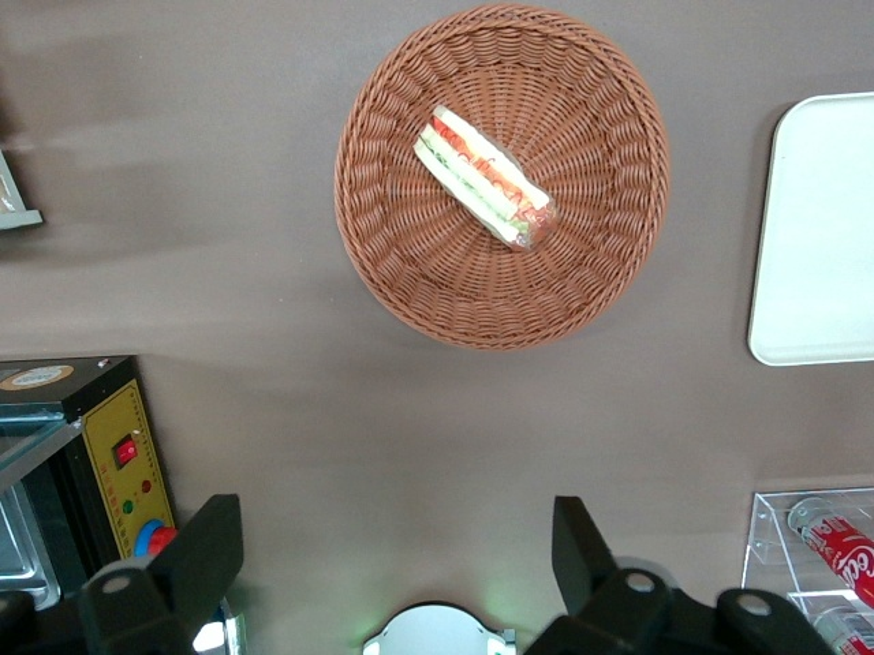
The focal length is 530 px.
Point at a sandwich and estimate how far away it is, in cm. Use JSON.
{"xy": [484, 176], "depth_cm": 42.0}
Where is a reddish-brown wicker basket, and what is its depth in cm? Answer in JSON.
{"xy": [601, 259], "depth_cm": 51.0}
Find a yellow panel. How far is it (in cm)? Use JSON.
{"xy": [115, 472], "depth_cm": 52.3}
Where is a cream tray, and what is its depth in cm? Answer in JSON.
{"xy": [820, 232], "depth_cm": 52.5}
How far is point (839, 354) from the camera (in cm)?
56.5
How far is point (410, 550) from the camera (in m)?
0.658
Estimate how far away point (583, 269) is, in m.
0.520
